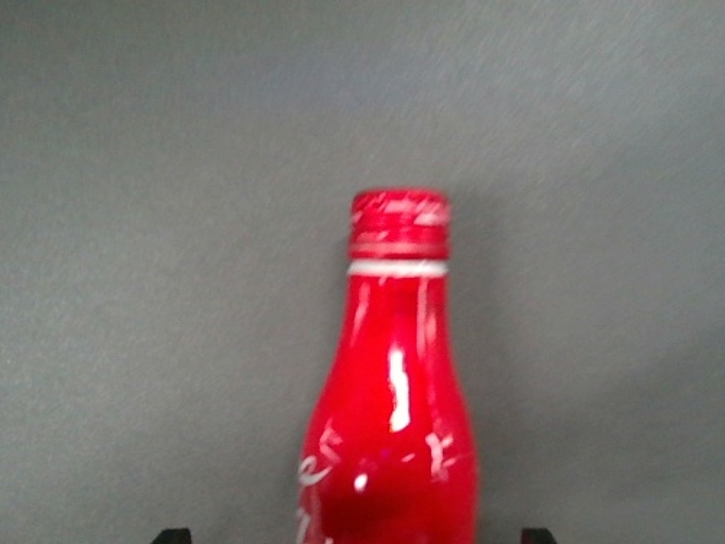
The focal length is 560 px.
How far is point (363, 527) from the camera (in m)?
0.142
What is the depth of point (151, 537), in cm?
19.3
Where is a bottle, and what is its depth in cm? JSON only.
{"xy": [387, 469], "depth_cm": 14.2}
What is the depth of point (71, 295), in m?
0.184
